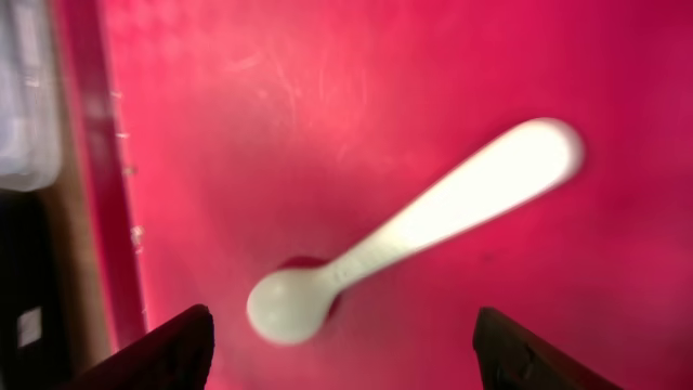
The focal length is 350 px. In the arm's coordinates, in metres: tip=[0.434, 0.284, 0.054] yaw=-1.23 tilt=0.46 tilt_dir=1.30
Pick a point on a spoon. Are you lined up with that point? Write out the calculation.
Spoon: pixel (412, 234)
Spot straight below the gripper: (391, 260)
Gap right in the picture ~ 0.008 m
Gap up in the picture ~ 0.012 m
Picture right, in the arm's axes = (cos(yaw), sin(yaw)) = (cos(-1.23), sin(-1.23)) = (0.334, -0.942)
Picture up, in the arm's axes = (-sin(yaw), cos(yaw)) = (0.942, 0.334)
Move = gap right * picture right + gap up * picture up = 0.008 * (0.334, -0.942) + 0.012 * (0.942, 0.334) = (0.014, -0.004) m
Target = tip + move = (0.434, 0.284) + (0.014, -0.004) = (0.448, 0.280) m
Length of the move = sqrt(0.014**2 + (-0.004)**2) = 0.015 m
Lined up (within 0.02 m)? 0.015 < 0.02, so yes
